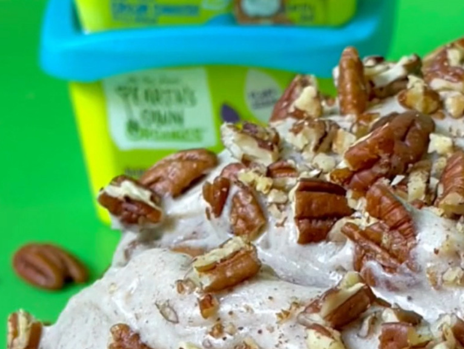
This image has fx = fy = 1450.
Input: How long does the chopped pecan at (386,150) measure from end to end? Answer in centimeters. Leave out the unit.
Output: 2.6
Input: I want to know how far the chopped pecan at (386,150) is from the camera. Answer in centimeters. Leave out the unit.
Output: 33.3
